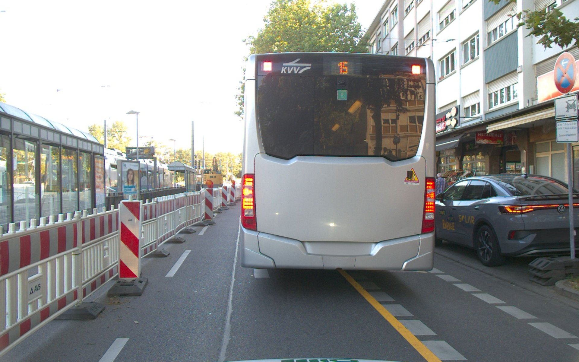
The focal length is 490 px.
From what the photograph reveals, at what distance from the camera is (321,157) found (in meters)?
6.06

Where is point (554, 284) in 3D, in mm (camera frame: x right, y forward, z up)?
(3839, 7187, -1489)

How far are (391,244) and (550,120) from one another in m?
14.1

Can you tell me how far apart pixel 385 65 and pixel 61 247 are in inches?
166

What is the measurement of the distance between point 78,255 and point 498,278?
20.7ft

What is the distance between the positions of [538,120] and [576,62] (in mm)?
11583

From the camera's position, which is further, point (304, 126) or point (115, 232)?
point (115, 232)

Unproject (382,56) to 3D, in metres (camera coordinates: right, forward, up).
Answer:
(1.11, 6.10, 1.45)

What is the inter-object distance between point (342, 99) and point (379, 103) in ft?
1.51

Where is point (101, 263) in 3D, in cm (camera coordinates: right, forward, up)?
(-247, 623, -104)

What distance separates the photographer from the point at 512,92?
20.6 m

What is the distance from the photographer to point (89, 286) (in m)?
5.73

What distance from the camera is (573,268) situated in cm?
728

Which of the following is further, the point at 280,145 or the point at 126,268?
the point at 126,268

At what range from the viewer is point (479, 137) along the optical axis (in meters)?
20.4

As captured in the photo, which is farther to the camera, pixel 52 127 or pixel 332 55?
pixel 52 127

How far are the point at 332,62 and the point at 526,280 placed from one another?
14.9 ft

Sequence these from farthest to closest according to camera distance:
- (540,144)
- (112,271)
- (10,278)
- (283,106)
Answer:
1. (540,144)
2. (112,271)
3. (283,106)
4. (10,278)

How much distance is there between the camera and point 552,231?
789 cm

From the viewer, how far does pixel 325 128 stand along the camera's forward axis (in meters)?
6.09

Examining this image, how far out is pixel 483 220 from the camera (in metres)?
9.12

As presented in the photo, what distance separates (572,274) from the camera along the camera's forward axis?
7288mm

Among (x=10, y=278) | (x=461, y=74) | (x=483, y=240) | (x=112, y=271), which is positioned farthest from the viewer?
(x=461, y=74)
